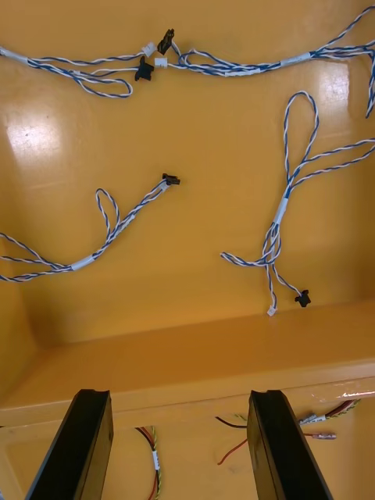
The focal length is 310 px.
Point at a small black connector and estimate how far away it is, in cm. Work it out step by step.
Position in the image: (167, 41)
Edge pixels: (159, 52), (173, 31)
Span in the image = √((173 − 159)² + (52 − 31)²) = 25 px
Real span ≈ 1.5 cm
Distance = focal length × real span / span in the image = 310 × 1.5 / 25 = 18.6 cm
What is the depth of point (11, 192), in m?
0.228
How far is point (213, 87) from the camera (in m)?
0.206
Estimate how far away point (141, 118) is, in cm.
21.2
